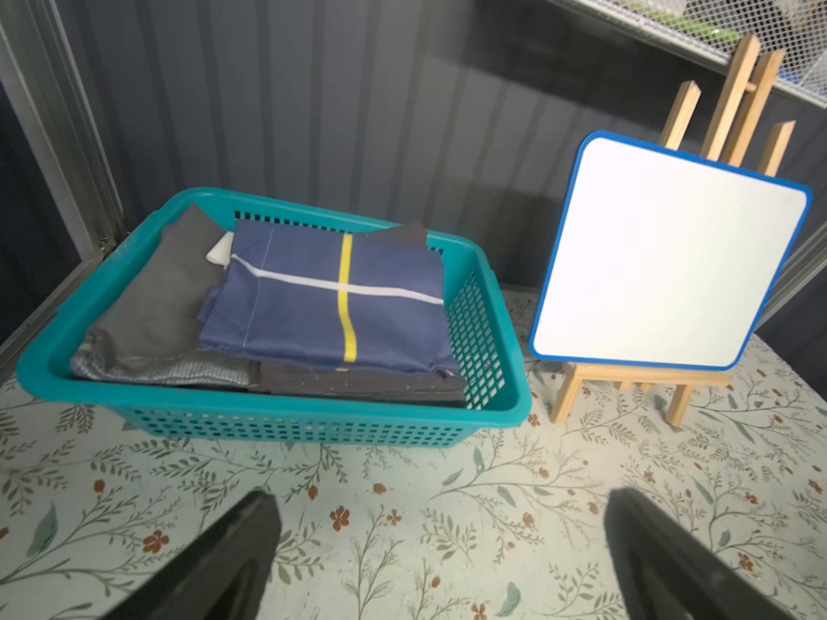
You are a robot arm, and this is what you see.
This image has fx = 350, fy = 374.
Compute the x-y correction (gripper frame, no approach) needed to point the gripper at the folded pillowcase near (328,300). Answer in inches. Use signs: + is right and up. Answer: -3.9, -2.0
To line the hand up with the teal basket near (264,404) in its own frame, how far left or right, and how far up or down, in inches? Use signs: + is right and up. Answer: -4.5, -2.7
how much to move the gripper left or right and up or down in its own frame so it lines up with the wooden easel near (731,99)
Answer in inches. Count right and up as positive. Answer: +10.9, +4.1
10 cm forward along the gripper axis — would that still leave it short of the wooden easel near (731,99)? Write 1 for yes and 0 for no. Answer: 1
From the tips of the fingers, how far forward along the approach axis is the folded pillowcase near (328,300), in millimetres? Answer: 225
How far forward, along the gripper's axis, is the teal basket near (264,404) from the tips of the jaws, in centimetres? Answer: 11.5
